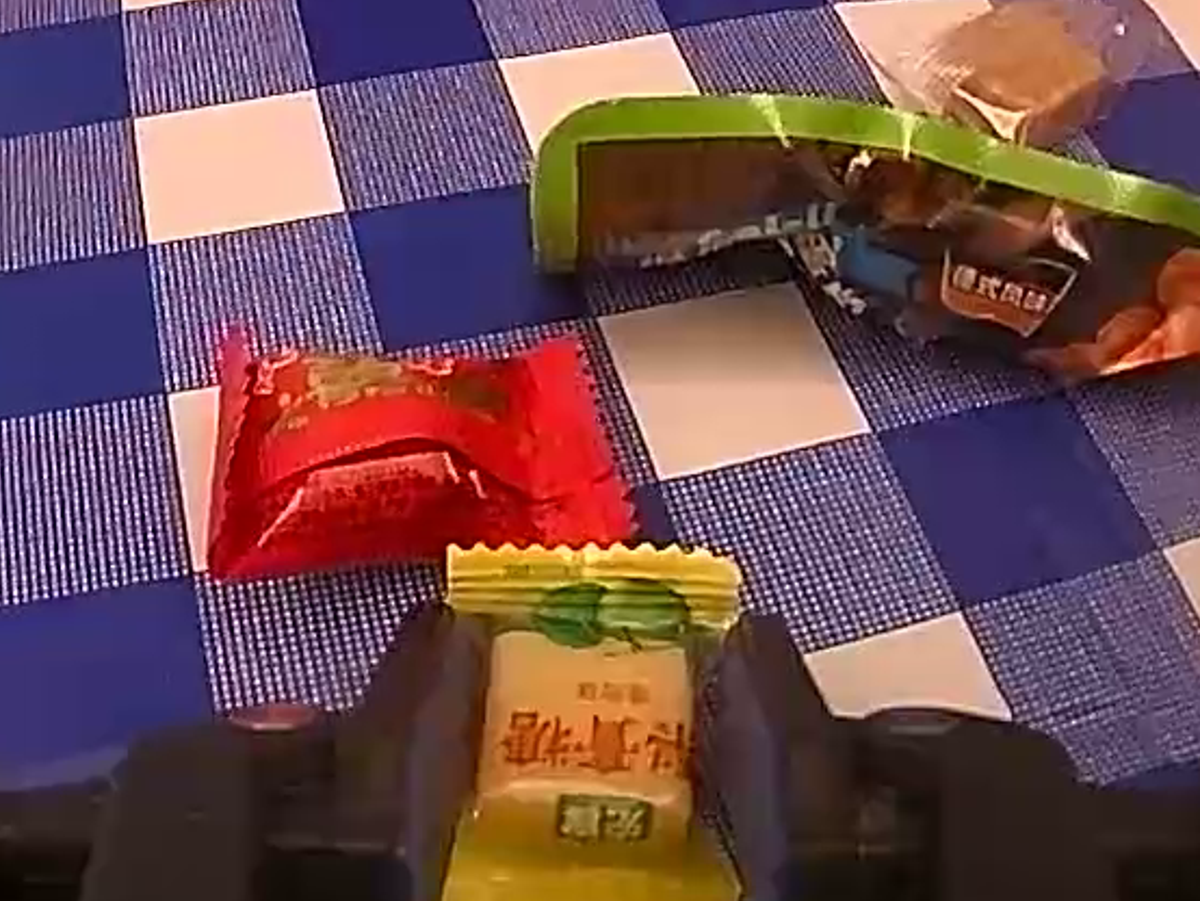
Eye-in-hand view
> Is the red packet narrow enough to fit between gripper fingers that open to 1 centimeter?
no
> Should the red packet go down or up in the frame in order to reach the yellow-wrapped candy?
down
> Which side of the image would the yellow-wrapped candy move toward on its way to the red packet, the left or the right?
left
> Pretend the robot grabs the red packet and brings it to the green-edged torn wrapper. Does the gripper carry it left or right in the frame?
right
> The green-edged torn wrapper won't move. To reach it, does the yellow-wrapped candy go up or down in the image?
up
